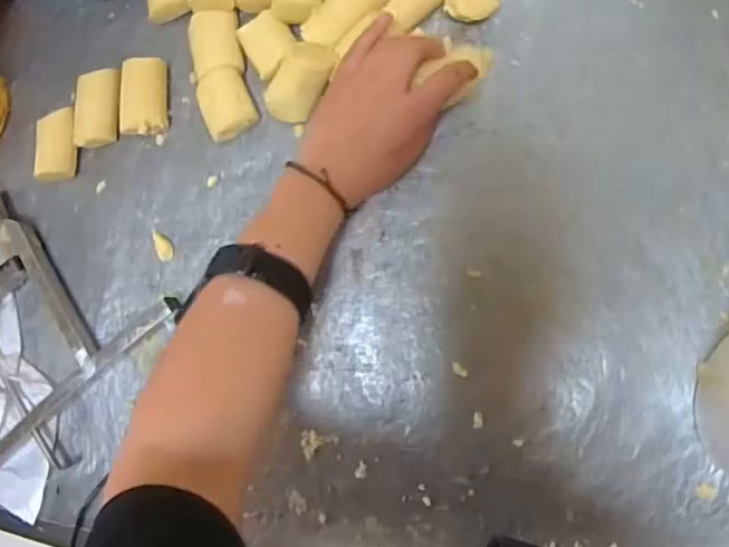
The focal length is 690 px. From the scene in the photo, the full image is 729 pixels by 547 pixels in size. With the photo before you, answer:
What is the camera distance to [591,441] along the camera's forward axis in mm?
511

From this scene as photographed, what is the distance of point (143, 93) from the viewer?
530 mm

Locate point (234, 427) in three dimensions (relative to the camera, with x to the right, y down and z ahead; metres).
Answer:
(-0.077, 0.085, 0.386)

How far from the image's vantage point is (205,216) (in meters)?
0.55

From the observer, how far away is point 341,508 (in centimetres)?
52.2

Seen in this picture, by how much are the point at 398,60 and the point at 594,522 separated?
384mm

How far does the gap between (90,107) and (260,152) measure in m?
0.16

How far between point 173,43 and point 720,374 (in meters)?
0.53

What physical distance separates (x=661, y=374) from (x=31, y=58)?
24.92 inches

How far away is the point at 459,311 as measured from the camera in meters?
0.53

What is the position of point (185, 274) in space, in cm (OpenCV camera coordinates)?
(-14.7, -0.2, 55.3)

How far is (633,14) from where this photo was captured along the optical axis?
1.715 feet

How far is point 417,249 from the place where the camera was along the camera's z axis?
52.8 centimetres

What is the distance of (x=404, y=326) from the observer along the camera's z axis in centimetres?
53.0

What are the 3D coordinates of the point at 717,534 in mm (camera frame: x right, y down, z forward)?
(291, 219, 495)

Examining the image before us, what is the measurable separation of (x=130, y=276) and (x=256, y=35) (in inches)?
8.50

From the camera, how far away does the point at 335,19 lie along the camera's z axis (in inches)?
19.95
